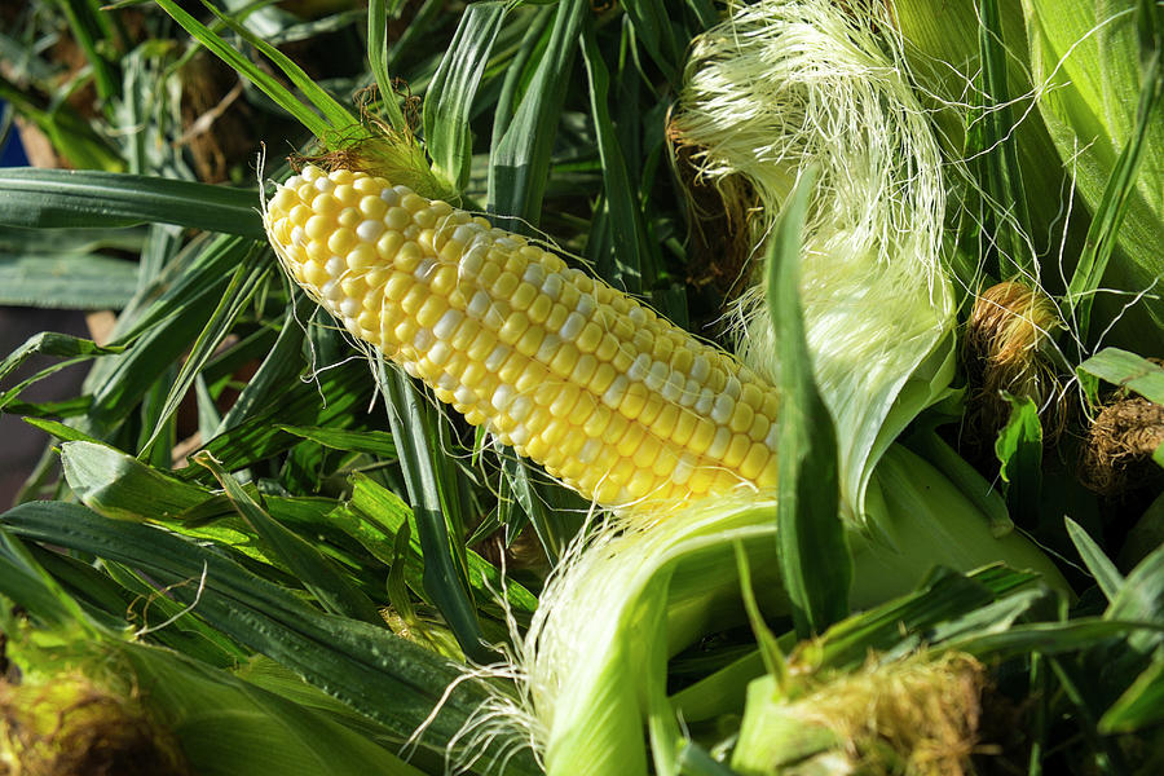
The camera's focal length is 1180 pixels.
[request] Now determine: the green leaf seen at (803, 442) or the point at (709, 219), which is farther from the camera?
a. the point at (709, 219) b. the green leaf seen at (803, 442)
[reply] a
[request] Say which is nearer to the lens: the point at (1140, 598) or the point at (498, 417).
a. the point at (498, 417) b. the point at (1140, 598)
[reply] b
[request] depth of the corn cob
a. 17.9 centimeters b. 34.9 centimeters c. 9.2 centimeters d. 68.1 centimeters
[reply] b
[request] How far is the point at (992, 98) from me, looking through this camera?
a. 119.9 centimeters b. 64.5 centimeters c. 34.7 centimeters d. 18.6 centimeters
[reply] c
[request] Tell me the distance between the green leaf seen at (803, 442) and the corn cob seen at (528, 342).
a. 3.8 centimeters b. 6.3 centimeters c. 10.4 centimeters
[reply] c
